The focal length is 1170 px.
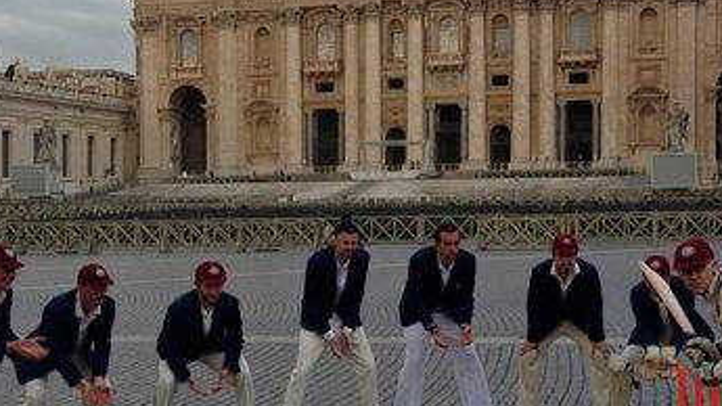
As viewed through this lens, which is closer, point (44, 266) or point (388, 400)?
point (388, 400)

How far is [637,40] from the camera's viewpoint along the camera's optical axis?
69.6 m

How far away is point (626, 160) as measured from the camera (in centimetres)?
6855

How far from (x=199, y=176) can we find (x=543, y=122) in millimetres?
21361

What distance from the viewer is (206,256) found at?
98.8 feet

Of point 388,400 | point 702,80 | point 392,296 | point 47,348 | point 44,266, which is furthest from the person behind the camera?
point 702,80

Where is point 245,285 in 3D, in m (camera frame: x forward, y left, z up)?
(21.09, 2.04, -1.47)

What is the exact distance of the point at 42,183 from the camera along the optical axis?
48.5 m

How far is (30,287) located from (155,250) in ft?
34.3

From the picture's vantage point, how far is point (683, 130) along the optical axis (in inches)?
2199

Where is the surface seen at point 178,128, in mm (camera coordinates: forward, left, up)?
(80706, 12304, 5041)

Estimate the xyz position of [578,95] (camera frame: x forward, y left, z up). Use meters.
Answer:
(70.54, -13.19, 6.54)

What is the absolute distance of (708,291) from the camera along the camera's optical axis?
579 cm

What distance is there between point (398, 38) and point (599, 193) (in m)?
29.2

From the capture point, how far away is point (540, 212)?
3394cm

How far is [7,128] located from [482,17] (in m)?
28.5

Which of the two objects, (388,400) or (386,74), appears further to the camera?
(386,74)

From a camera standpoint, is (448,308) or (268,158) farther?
(268,158)

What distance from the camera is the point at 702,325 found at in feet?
27.6

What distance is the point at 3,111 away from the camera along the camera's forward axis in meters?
67.8

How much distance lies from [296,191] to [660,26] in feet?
81.9

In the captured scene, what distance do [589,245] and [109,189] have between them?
4576 centimetres

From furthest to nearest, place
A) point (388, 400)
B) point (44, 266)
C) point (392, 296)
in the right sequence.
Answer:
point (44, 266)
point (392, 296)
point (388, 400)
